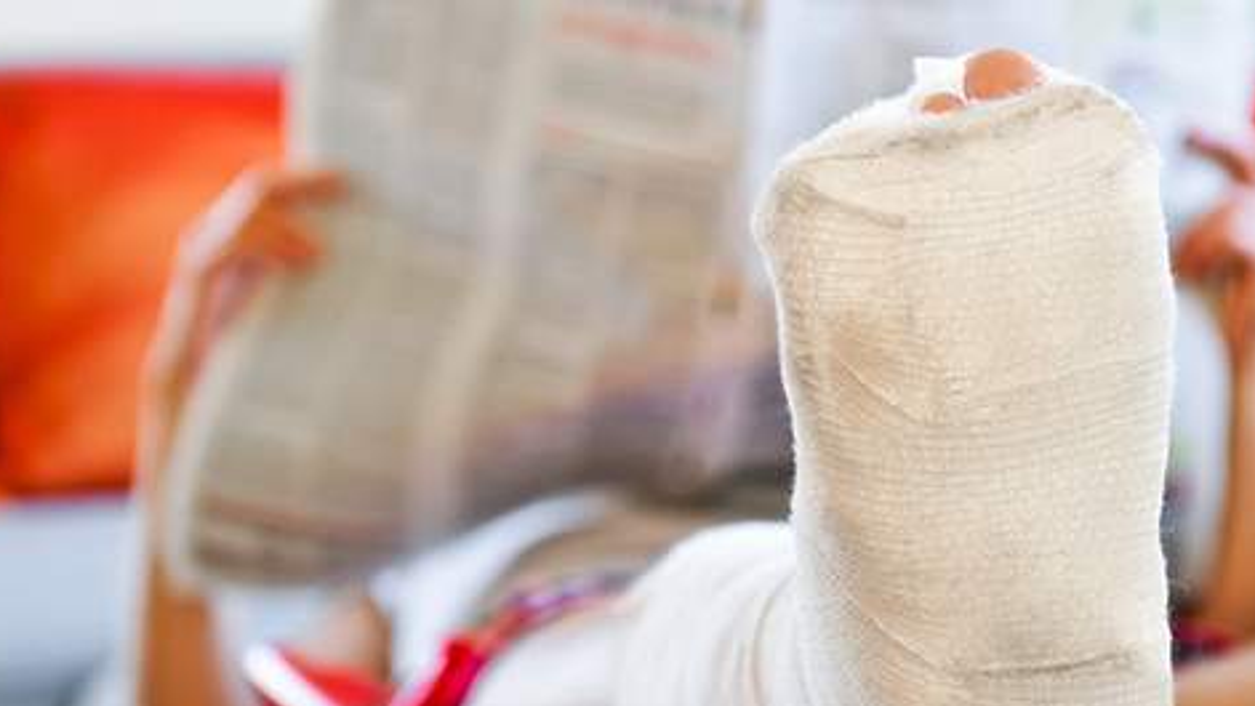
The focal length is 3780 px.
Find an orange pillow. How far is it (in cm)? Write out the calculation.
Location: (83, 251)
Opposite edges: (14, 491), (137, 75)
Size in pixels = sqrt((137 - 14)^2 + (491 - 75)^2) = 434 px
Real size: about 36.0 cm
Depth = focal length * real size / size in pixels = 3780 * 36.0 / 434 = 313.5 cm
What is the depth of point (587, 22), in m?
2.170
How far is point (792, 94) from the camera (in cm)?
216.5
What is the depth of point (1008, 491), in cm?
147.7
